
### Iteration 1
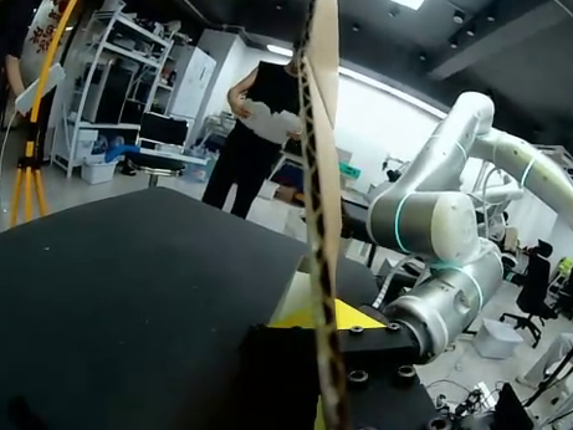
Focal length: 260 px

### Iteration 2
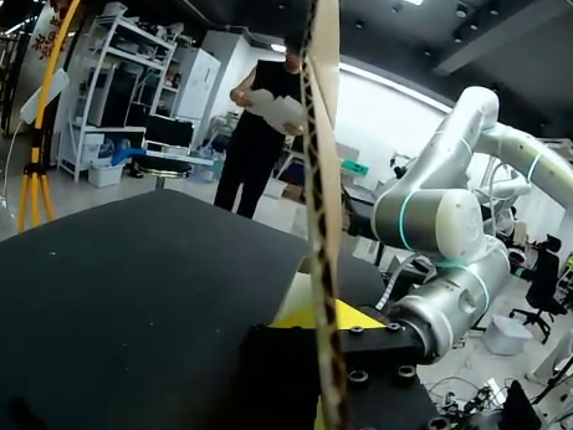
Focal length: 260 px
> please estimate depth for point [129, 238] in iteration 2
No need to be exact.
0.4 m
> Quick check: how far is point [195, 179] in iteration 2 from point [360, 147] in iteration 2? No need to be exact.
2.9 m
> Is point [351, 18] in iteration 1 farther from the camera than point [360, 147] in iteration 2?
No
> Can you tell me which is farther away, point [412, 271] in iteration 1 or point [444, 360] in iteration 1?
Point [412, 271] in iteration 1
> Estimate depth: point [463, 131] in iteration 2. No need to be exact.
0.4 m
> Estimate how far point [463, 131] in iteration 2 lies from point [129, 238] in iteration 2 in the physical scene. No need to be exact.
0.7 m
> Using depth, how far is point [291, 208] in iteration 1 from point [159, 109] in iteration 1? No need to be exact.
2.6 m
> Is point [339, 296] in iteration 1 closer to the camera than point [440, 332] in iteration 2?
No
